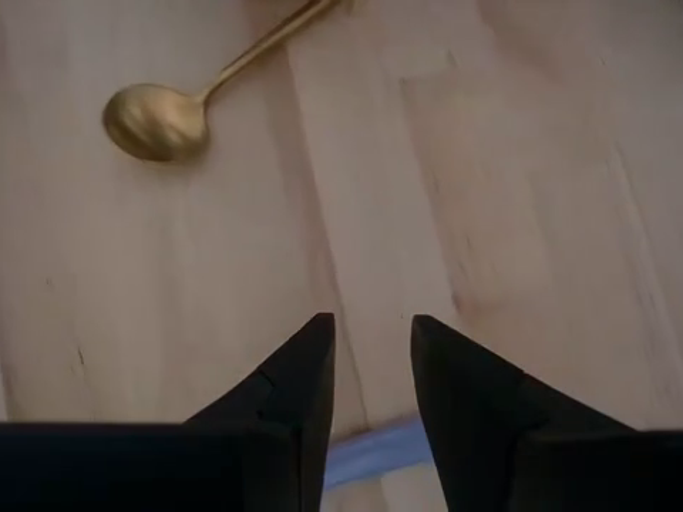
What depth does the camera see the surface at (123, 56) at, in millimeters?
~201 mm.
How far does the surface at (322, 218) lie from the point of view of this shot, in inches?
~7.8 in.
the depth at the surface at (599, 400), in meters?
~0.195 m.
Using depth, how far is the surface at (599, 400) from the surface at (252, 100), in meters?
~0.198 m.
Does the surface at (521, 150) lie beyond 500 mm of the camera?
Nope.
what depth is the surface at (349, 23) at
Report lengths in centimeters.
~21.2 cm.
